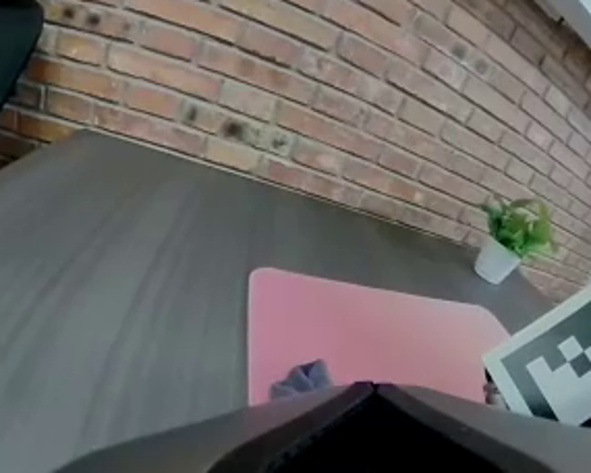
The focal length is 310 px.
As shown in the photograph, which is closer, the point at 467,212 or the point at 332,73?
the point at 332,73

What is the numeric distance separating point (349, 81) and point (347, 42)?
0.080m

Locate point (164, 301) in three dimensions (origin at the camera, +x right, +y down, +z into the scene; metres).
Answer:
(-0.128, 0.063, 0.302)

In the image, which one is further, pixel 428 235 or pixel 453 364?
pixel 428 235

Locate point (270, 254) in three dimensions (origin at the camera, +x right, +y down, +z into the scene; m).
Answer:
(-0.035, 0.025, 0.443)

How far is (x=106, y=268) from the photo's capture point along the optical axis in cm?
31.0

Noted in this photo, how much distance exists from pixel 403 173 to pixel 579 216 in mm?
745

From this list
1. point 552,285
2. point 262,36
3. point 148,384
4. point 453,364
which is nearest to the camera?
point 148,384

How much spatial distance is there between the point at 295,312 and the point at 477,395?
0.787 ft

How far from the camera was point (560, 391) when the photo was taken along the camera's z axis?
0.301 feet

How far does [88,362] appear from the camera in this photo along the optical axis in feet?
0.721

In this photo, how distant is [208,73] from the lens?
1.889 feet

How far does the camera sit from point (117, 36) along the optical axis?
0.525 m

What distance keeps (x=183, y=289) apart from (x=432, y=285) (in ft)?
1.368

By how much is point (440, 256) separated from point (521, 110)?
1.460ft

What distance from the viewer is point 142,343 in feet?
0.831

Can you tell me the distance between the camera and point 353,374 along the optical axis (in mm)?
292

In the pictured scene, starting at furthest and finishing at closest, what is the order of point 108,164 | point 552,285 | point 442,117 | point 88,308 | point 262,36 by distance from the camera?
point 552,285
point 442,117
point 262,36
point 108,164
point 88,308

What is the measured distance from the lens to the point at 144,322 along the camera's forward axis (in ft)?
0.895

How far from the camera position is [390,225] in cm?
73.7

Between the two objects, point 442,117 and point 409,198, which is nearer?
point 442,117

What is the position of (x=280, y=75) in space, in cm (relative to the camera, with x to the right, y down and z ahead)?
(-3.8, -31.6, 58.7)

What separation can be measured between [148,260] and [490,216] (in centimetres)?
66.2
